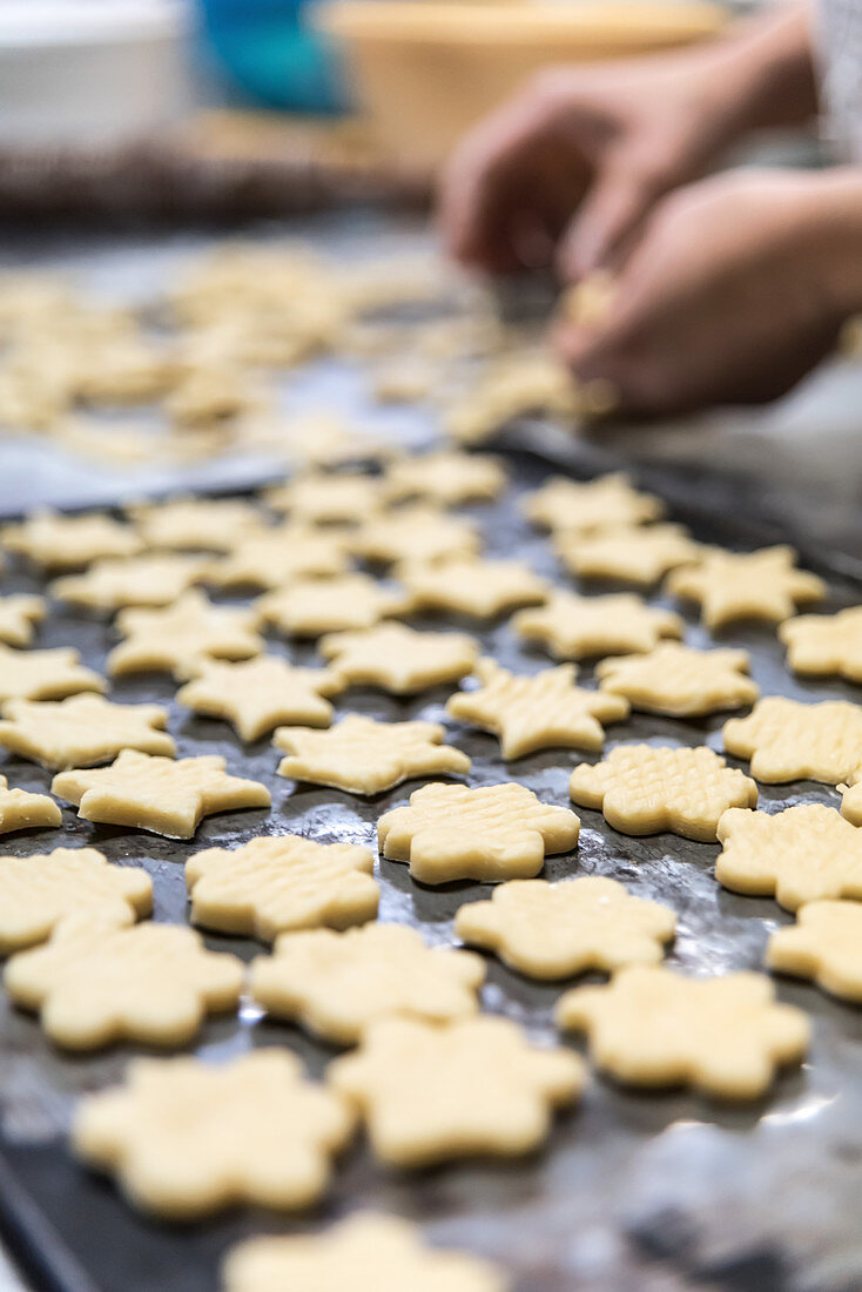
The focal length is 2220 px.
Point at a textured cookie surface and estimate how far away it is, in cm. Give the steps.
Position in the image: (689, 1030)
Endpoints: (557, 1015), (806, 1043)
Span in the image = √((806 − 557)² + (1043 − 1015)²) = 251 px
Actual span ≈ 4.8 cm
Distance = focal length × actual span / span in the image = 2220 × 4.8 / 251 = 42.5 cm
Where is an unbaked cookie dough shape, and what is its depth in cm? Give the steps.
Position in the image: (214, 1135)
Endpoints: (72, 1137), (350, 1132)
Span in the image = √((350 − 72)² + (1137 − 1132)²) = 278 px
Actual span ≈ 5.0 cm
Distance = focal length × actual span / span in the image = 2220 × 5.0 / 278 = 39.9 cm
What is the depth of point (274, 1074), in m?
0.41
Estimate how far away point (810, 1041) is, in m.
0.44
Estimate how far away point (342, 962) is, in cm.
44.7
